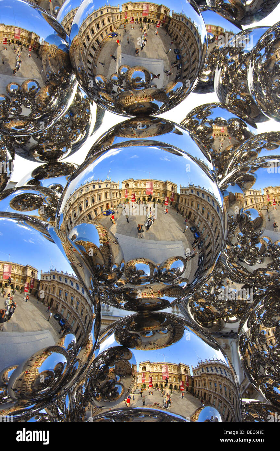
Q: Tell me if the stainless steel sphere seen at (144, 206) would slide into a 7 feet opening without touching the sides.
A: Yes.
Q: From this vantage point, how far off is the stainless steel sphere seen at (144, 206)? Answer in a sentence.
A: The camera sees the stainless steel sphere seen at (144, 206) at a depth of 11.3 feet.
